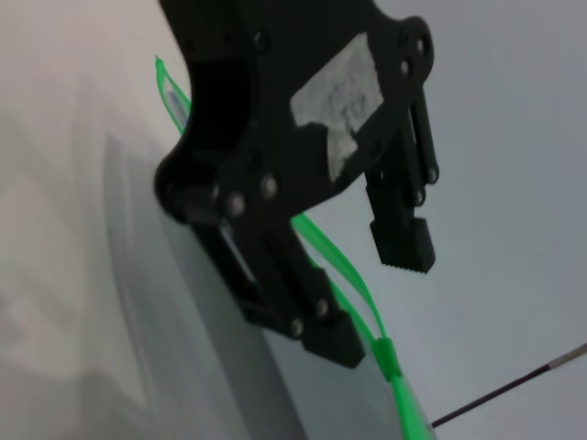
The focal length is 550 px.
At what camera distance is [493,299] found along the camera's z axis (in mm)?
411

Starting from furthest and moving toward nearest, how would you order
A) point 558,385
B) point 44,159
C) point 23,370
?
point 558,385 → point 44,159 → point 23,370

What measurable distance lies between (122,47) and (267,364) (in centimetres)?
27.1

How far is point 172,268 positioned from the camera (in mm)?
328

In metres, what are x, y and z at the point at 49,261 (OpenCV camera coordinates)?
(-0.117, 0.019, 0.263)

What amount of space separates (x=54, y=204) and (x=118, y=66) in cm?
17.0

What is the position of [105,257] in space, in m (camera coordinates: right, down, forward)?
(-0.101, 0.019, 0.291)

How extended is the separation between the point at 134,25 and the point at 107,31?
0.047 m

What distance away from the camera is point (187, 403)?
276mm

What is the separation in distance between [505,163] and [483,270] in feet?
0.269

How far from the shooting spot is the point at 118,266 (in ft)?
0.966

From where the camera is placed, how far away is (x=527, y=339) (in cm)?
39.7

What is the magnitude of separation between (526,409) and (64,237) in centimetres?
32.6

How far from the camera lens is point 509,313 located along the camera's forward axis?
40.5 cm

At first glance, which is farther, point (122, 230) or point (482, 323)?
point (482, 323)

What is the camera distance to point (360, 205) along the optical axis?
1.545 feet

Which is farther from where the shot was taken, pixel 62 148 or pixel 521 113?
pixel 521 113

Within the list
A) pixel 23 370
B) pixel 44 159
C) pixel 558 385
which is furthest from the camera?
pixel 558 385

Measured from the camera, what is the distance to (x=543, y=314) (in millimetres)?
394

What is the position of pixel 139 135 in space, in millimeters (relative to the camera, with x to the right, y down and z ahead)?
(-110, -59, 384)

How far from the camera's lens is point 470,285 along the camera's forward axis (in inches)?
16.54

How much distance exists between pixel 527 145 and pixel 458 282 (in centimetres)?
11.4

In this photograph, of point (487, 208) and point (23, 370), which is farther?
point (487, 208)
